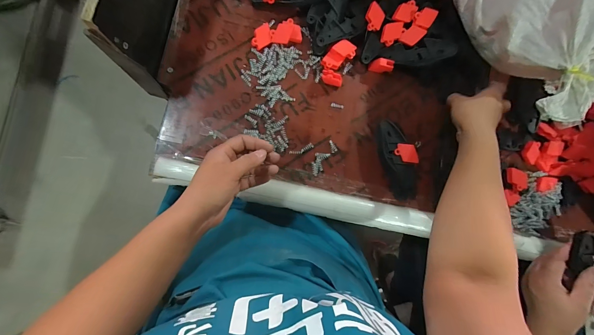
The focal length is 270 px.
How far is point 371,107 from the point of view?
19.32 inches

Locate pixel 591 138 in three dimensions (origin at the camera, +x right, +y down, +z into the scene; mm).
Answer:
(560, -55, 515)

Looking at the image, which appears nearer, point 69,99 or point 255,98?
point 255,98

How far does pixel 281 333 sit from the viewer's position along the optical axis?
0.612 feet

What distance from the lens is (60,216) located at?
108.0cm

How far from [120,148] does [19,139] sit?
1.051 feet

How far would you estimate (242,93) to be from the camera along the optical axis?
0.460 metres

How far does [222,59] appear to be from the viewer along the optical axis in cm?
46.0

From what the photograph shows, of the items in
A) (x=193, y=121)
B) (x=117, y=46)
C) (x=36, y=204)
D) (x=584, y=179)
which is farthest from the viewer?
(x=36, y=204)

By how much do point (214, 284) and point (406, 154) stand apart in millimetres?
345

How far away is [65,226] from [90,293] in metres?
1.102

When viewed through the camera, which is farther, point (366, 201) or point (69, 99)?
point (69, 99)

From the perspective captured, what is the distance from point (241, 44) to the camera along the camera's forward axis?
0.468 meters

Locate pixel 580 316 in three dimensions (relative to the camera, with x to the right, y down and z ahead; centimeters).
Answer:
(38.7, 20.3, 36.9)

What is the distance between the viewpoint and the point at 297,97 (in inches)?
18.52

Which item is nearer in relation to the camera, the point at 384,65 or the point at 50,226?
the point at 384,65

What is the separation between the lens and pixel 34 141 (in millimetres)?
1054

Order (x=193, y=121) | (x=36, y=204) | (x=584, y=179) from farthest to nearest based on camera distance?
(x=36, y=204) > (x=584, y=179) > (x=193, y=121)

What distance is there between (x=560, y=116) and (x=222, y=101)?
503 mm

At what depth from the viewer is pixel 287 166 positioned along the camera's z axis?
46.0 cm

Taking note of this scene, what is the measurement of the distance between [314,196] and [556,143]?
464 mm

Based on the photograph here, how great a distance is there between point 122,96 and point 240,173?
1021 mm

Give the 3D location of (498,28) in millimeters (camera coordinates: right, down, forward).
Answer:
(307, -211, 411)
